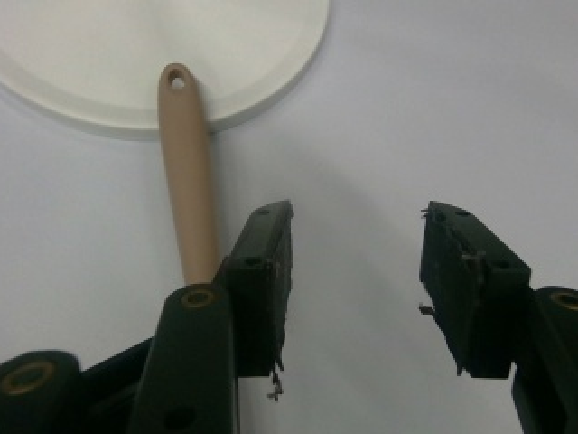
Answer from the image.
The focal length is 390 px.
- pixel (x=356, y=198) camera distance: 219mm
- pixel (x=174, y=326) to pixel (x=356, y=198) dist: 166mm
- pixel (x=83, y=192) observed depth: 200mm
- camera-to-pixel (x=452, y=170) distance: 232mm
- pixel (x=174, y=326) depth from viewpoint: 66mm
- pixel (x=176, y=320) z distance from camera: 68mm
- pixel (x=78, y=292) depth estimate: 188mm
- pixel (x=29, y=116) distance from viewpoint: 206mm
